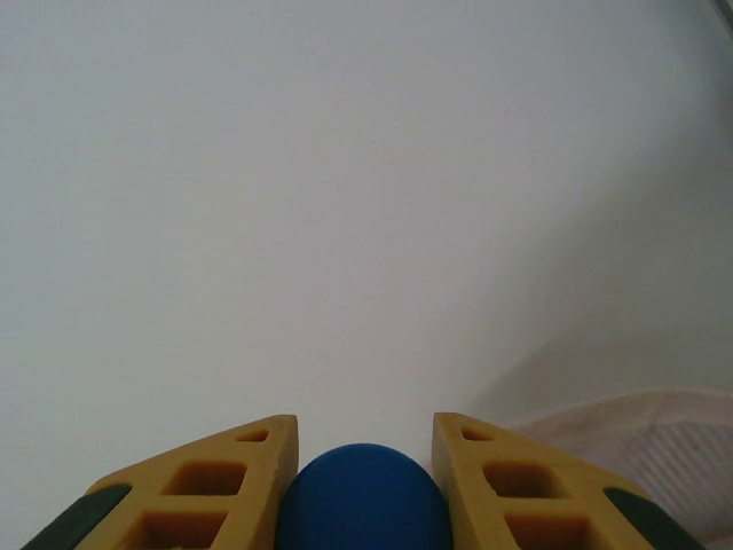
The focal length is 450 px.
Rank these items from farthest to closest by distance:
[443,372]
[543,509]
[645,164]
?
1. [443,372]
2. [645,164]
3. [543,509]

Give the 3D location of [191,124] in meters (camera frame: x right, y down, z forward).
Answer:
(-0.122, -0.105, 0.319)

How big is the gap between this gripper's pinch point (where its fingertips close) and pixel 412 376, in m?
0.303

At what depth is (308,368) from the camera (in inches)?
15.31

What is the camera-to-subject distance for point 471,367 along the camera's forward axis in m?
0.383

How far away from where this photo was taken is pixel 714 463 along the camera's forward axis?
8.13 inches

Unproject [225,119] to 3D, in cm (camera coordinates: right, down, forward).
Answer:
(-9.7, -10.7, 31.5)

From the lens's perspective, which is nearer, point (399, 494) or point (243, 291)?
point (399, 494)

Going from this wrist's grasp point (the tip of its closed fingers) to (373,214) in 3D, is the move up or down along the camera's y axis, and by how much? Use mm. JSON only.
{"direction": "up", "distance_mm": 76}

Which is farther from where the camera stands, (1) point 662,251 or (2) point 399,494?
(1) point 662,251

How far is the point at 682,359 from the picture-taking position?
0.371 m

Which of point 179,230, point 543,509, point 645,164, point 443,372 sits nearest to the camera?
point 543,509

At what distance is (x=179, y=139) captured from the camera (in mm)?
325

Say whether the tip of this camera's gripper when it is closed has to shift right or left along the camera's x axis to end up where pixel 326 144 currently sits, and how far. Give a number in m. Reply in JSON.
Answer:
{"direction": "left", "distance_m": 0.027}

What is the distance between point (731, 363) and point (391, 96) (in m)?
0.350

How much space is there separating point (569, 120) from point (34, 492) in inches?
23.59

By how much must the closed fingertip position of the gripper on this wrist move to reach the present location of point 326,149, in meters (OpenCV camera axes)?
(-0.027, -0.121, 0.225)

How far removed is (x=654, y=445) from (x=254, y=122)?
1.001 feet

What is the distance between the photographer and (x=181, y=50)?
303 millimetres

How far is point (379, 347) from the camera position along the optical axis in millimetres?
378

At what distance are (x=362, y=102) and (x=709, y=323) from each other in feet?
1.058

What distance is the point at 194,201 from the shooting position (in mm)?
340

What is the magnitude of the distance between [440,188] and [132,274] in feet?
0.837

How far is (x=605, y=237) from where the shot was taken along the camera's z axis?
334 millimetres

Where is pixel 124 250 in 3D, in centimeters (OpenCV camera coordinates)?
(-19.1, -1.7, 35.8)

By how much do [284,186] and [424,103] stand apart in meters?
0.114

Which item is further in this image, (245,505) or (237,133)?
(237,133)
